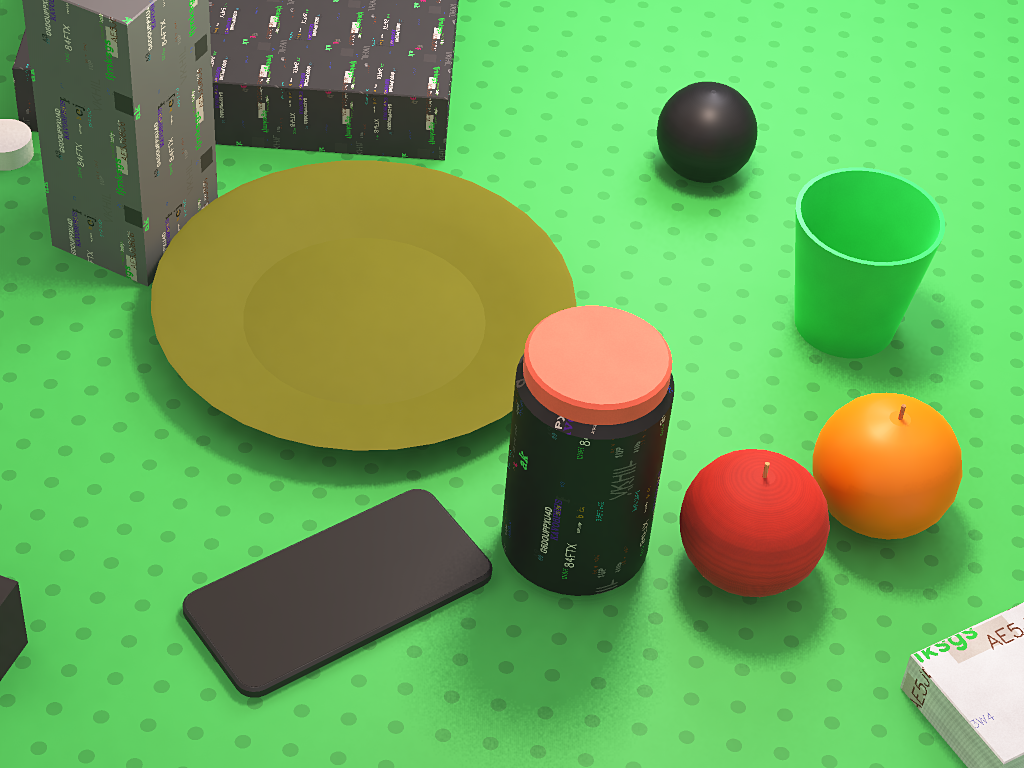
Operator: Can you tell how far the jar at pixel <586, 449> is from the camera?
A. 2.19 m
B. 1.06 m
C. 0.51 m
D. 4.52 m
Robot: B
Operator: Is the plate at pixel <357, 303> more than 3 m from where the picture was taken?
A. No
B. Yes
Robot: A
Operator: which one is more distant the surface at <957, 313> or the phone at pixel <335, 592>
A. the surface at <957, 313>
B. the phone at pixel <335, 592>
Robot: A
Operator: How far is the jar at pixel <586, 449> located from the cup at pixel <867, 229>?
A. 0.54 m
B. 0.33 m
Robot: B
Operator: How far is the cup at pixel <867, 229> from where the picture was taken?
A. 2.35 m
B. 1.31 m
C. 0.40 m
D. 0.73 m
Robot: B
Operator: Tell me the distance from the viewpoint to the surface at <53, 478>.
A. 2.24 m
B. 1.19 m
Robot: B
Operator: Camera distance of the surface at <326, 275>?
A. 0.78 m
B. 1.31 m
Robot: B
